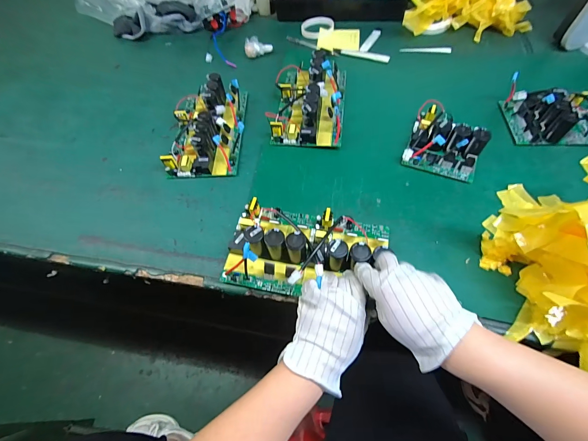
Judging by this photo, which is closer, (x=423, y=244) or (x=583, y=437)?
(x=583, y=437)

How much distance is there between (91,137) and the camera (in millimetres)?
633

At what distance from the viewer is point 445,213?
1.588ft

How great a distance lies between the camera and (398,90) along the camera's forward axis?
0.664m

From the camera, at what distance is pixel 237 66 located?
2.396 ft

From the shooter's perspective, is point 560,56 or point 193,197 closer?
point 193,197

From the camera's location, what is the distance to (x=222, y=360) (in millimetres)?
1031

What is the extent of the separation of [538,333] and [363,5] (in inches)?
34.23

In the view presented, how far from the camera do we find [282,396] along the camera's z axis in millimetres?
290

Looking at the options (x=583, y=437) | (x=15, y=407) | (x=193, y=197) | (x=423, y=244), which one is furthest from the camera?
(x=15, y=407)

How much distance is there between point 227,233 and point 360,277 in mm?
237

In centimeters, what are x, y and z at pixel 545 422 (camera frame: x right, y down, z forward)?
(22.2, 17.9, 25.5)

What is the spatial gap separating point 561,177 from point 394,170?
27.7 cm

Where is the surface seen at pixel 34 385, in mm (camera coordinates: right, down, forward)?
(-977, 622, 1086)

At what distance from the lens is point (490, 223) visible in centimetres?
46.5

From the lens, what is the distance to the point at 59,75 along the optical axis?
2.542 feet

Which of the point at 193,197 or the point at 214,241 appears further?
the point at 193,197

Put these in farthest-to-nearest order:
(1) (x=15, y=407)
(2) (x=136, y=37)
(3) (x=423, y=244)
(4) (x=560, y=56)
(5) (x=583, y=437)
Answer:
(1) (x=15, y=407) > (2) (x=136, y=37) > (4) (x=560, y=56) > (3) (x=423, y=244) > (5) (x=583, y=437)

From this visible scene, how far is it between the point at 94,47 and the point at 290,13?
570 millimetres

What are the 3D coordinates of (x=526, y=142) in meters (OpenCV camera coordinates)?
(0.429, -0.144, 0.531)

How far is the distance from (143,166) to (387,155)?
479 mm

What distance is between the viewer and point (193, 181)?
1.802 ft

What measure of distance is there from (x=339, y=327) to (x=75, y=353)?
123.8 centimetres
